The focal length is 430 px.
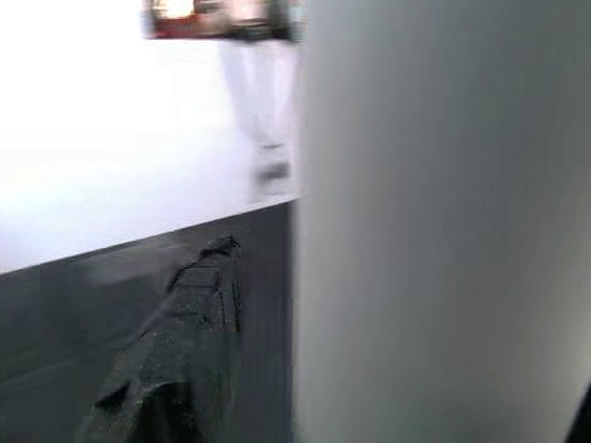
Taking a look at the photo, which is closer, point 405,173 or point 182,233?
point 405,173

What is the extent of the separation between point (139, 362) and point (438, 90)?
0.177 ft

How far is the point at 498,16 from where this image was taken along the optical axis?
4.0 cm

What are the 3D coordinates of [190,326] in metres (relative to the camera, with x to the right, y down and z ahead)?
(-0.017, 0.016, 0.068)

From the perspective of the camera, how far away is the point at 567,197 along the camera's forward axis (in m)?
0.04

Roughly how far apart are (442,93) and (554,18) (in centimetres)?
1.2

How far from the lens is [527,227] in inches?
1.80

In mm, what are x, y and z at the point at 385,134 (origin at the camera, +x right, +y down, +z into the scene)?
(10, -10, 46)

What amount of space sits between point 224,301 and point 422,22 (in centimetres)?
5.8

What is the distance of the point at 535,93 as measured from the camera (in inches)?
1.60

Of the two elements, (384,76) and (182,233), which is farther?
(182,233)

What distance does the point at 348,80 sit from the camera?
0.152 ft

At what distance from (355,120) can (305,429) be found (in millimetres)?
53

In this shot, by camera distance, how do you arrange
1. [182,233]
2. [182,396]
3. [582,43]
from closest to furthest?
[582,43] < [182,396] < [182,233]

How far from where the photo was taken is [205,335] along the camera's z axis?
69 mm

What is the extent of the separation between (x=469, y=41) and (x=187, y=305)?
0.186ft

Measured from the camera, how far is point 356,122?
0.05 meters

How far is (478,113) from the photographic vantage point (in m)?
0.04

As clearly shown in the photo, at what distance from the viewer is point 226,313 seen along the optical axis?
0.263 ft

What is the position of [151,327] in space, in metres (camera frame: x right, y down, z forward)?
(-0.023, 0.017, 0.068)

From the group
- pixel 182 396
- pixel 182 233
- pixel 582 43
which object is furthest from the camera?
pixel 182 233
